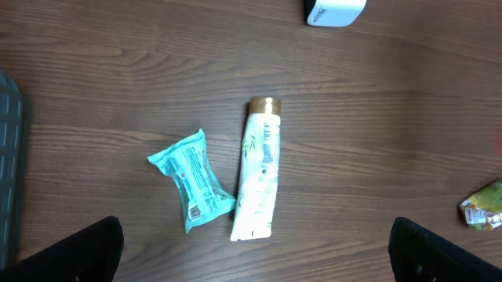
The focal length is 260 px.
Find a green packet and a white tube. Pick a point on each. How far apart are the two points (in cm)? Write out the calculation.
Green packet: at (182, 161), depth ≈ 35.1 cm
White tube: at (262, 135), depth ≈ 36.7 cm
Gap across the image ≈ 11.6 cm
Depth gap = 36.7 - 35.1 = 1.6 cm
Total distance = √(gap across the image² + depth gap²) = √(11.6² + 1.6²) = 11.7 cm
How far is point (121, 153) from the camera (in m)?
0.365
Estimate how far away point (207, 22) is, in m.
0.411
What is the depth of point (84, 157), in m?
0.354
